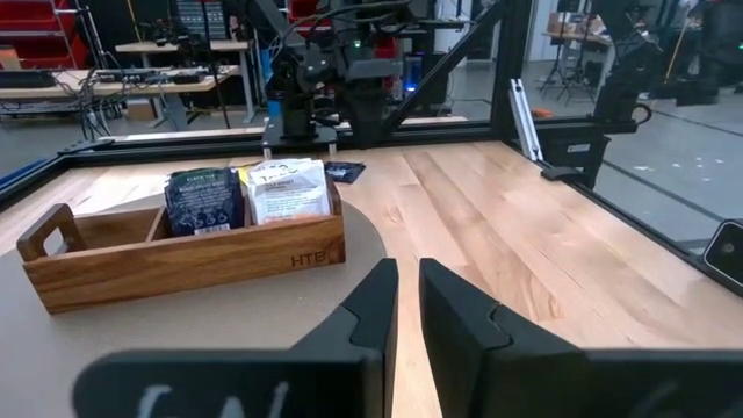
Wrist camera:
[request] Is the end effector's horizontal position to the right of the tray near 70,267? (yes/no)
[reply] Yes
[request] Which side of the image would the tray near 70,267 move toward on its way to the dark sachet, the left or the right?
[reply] Right
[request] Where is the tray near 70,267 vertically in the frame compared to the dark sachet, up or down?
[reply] Down
